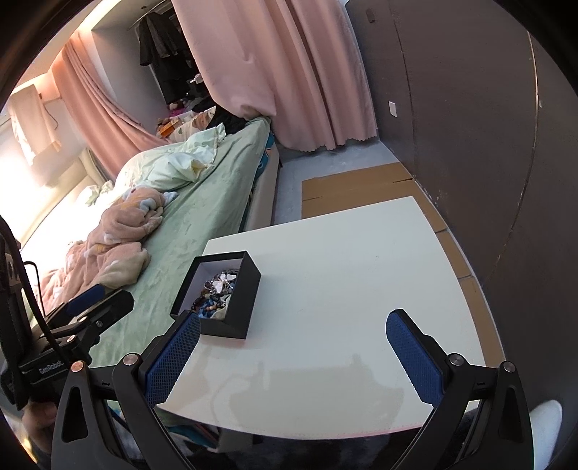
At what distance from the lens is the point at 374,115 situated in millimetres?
1348

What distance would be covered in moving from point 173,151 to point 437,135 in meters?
1.626

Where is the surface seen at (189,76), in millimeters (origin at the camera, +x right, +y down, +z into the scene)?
(-1055, -1768, 1587)

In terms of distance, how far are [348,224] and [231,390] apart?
31.1cm

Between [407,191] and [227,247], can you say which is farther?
[407,191]

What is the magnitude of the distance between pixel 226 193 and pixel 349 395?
0.622 meters

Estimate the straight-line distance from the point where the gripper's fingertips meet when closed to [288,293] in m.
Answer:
0.187

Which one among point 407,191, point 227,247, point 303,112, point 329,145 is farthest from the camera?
point 329,145

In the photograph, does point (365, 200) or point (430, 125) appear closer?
point (430, 125)

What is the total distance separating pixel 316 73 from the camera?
1139 mm

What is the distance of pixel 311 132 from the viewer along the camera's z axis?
147.9cm

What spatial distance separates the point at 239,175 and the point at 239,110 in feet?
2.559

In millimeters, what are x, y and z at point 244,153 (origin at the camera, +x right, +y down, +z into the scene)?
(-205, -412, 882)

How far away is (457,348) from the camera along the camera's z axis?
0.579ft

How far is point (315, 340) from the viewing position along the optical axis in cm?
25.3

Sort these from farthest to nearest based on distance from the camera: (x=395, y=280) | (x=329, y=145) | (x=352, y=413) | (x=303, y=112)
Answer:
(x=329, y=145) > (x=303, y=112) > (x=395, y=280) > (x=352, y=413)

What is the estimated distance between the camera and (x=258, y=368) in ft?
0.807

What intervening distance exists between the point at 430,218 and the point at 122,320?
1.151 m

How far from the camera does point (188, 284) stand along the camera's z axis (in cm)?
31.9

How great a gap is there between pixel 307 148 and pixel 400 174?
2.493ft

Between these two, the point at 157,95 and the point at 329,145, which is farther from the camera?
the point at 157,95

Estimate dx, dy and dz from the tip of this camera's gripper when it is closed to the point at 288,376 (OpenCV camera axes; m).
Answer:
(-0.005, 0.111, 0.100)

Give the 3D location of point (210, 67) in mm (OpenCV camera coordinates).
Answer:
(-526, -1174, 1014)

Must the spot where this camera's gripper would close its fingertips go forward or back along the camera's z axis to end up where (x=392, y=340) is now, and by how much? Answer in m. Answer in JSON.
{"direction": "back", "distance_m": 0.034}

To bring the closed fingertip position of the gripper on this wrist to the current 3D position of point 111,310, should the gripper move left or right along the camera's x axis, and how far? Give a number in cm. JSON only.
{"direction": "left", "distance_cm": 12.9}

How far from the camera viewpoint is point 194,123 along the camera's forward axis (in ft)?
4.860

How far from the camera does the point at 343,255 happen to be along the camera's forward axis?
0.329 metres
